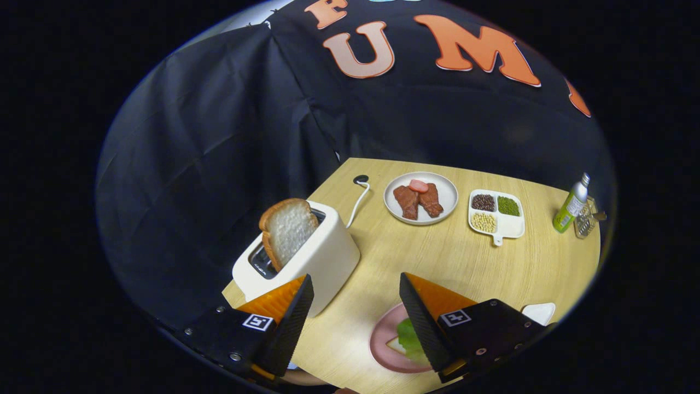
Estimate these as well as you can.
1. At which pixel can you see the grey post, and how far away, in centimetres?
I can't find the grey post in this picture.
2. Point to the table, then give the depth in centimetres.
(465, 262), 30.0 centimetres
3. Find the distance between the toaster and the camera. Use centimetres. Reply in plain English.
Close to 25.0 centimetres.
